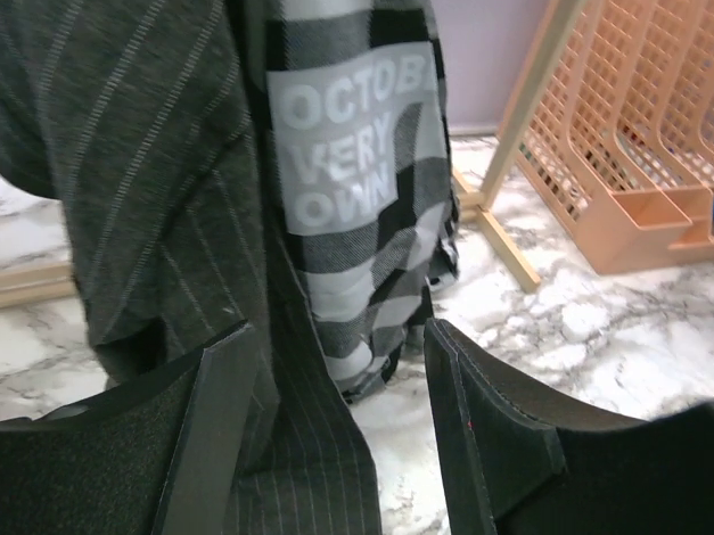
**Question:** What's the camera depth reading for point (x=130, y=370)?
**Answer:** 167 mm

**Question:** What depth would a depth sensor at the camera report for point (x=590, y=57)?
**Answer:** 658 mm

**Question:** is the camera less than 600 mm away from point (x=326, y=377)
(Y/N)
**Answer:** Y

**Question:** How far does point (x=653, y=161) lie from the point of view of this shot?
**Answer:** 666 mm

